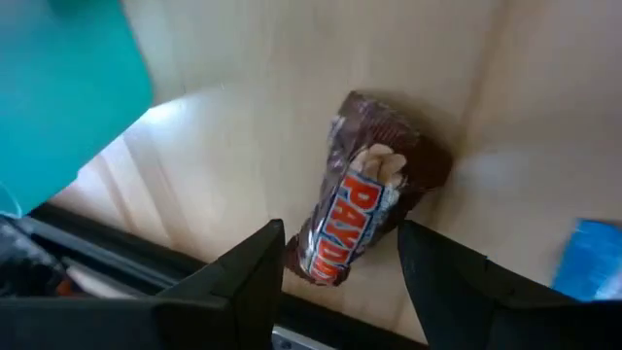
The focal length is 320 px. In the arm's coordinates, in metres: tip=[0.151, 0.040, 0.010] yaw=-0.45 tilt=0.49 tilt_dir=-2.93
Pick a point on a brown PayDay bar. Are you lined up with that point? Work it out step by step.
Brown PayDay bar: at (364, 210)
Spot straight below the gripper: (342, 232)
Offset right in the image ≈ 0.006 m
Offset up in the image ≈ 0.012 m
Image right, in the arm's axes = (cos(yaw), sin(yaw)) = (cos(-0.45), sin(-0.45)) = (0.900, -0.435)
Image up, in the arm's axes = (-sin(yaw), cos(yaw)) = (0.435, 0.900)
Move = offset right × image right + offset up × image up = 0.006 × (0.900, -0.435) + 0.012 × (0.435, 0.900) = (0.011, 0.008) m
Goal = tip + move = (0.151, 0.040) + (0.011, 0.008) = (0.162, 0.048) m
Length of the move = √(0.011² + 0.008²) = 0.014 m
Lined up (within 0.02 m)? 0.014 < 0.02, so yes
